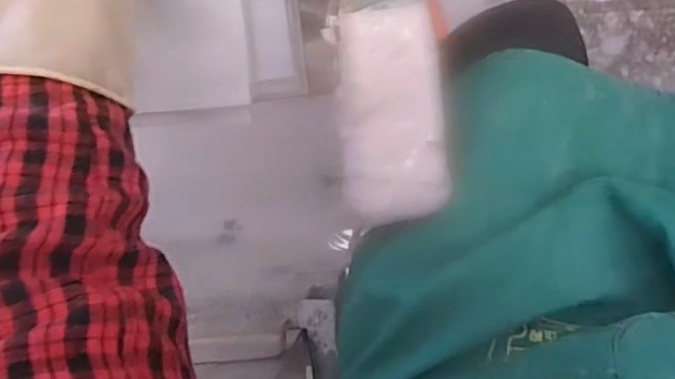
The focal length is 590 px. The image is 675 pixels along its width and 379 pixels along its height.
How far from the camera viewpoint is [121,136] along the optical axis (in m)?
0.295

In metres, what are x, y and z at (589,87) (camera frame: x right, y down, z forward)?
(0.216, -0.088, 0.504)

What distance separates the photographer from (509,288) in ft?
1.365

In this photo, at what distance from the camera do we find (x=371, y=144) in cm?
42.4

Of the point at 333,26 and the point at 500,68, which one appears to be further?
the point at 500,68

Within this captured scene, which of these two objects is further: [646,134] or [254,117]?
[254,117]

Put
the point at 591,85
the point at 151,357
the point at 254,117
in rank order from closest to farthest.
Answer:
the point at 151,357
the point at 591,85
the point at 254,117

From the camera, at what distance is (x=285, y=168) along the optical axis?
120.9cm

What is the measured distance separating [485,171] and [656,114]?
15.8cm

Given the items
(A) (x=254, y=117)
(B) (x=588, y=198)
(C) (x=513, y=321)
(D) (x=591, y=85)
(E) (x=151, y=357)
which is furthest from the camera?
(A) (x=254, y=117)

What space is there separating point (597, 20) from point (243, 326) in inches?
33.19

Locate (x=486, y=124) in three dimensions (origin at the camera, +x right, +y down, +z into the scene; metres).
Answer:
(0.126, -0.055, 0.497)

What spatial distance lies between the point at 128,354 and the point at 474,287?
259 mm

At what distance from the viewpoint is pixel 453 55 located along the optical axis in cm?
60.6

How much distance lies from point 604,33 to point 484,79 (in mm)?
717

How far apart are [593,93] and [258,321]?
669 mm

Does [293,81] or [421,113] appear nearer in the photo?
[421,113]

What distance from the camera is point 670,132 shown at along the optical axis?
1.611 ft

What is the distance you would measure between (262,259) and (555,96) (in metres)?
0.797

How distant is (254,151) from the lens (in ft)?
3.919

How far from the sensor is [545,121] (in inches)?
19.51

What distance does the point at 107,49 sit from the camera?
1.025 feet

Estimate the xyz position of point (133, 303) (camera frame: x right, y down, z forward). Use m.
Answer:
(-0.084, 0.047, 0.246)
